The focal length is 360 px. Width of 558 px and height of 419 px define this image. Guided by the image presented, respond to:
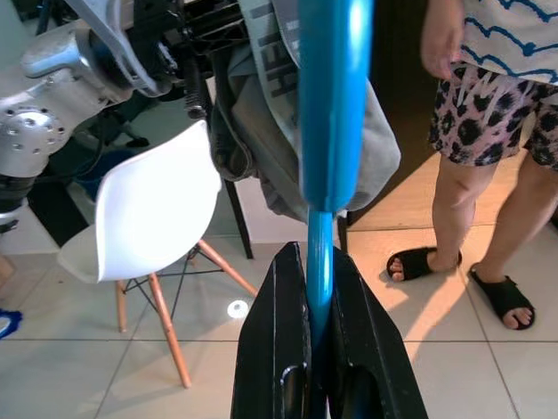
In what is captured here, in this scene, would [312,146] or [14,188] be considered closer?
[312,146]

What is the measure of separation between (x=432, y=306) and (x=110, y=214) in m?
0.940

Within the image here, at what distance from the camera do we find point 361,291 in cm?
7.9

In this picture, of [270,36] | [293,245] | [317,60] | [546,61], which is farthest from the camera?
[546,61]

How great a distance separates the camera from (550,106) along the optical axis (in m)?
0.663

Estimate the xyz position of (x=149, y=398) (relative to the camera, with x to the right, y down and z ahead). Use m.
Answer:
(-0.375, 0.549, 1.038)

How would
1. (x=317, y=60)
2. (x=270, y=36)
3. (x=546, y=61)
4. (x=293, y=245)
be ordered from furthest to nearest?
1. (x=546, y=61)
2. (x=270, y=36)
3. (x=293, y=245)
4. (x=317, y=60)

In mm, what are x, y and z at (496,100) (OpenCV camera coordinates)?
(417, -210, 683)

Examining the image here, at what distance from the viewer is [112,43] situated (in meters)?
0.204

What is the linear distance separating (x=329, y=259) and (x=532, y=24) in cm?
68.2

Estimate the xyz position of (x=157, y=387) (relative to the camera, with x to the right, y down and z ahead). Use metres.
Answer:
(-0.362, 0.527, 1.061)

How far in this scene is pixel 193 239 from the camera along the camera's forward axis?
0.901 meters

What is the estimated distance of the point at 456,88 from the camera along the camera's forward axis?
0.720 m

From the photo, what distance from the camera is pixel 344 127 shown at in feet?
0.213

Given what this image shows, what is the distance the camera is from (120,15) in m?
0.197

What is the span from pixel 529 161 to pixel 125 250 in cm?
92.7

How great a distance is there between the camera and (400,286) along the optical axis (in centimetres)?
117.8

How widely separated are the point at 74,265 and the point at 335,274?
1.009 metres

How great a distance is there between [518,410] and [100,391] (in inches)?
44.89

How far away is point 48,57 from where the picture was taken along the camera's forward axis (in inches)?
9.13

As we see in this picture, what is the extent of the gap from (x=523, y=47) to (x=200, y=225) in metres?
0.751

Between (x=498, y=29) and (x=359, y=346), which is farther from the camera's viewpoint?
(x=498, y=29)

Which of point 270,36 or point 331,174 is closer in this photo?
point 331,174
